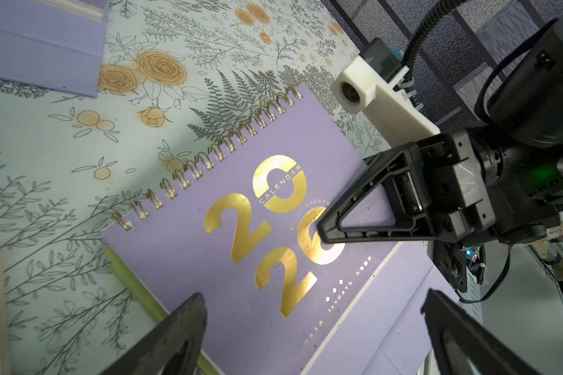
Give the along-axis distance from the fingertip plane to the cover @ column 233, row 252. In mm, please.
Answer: 40 mm
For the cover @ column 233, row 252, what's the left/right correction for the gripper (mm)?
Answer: Left 49 mm
